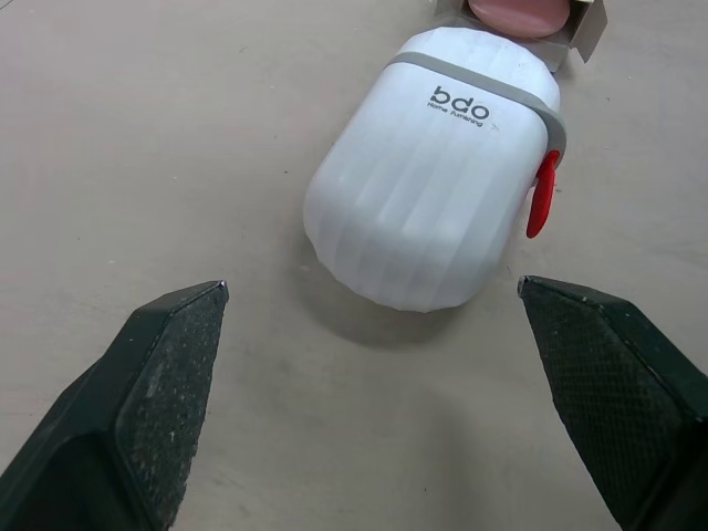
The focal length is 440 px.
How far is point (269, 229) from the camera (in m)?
0.159
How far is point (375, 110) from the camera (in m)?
0.140
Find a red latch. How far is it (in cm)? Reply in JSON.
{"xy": [541, 194], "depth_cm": 14.8}
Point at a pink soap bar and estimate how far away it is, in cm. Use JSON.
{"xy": [519, 17], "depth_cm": 19.1}
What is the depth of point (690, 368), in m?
0.062
